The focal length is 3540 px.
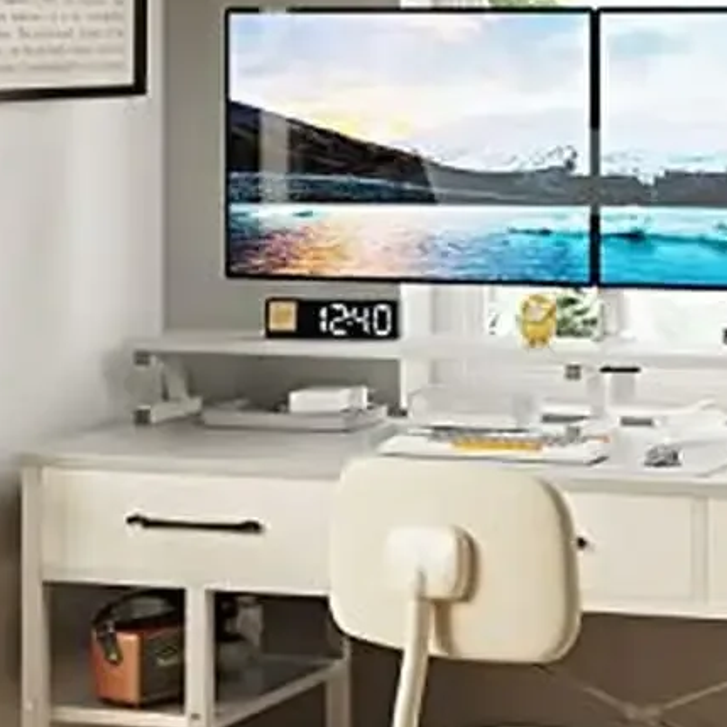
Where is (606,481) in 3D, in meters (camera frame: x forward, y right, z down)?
(4.69, 0.32, 0.16)

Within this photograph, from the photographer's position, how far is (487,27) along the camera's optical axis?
17.0 feet

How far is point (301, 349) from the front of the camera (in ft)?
17.7

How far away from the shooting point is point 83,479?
500cm

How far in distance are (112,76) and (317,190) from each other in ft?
1.25

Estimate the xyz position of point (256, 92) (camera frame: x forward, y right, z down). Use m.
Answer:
(5.31, -0.16, -0.40)

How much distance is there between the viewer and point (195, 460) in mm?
4965

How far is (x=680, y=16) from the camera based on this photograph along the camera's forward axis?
199 inches

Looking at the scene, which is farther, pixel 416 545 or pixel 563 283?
pixel 563 283

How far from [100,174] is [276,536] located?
793 millimetres

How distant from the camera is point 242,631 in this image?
17.7 ft

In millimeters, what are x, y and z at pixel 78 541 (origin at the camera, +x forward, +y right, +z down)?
(5013, -401, 251)

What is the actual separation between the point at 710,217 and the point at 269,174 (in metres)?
0.69

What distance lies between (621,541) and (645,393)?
0.81 meters

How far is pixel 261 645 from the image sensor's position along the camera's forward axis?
557cm

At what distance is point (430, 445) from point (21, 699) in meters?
0.72

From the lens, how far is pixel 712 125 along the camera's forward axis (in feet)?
16.6

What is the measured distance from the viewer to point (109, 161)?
5.46 meters

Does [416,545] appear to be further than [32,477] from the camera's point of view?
No

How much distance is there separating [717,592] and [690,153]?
738 mm
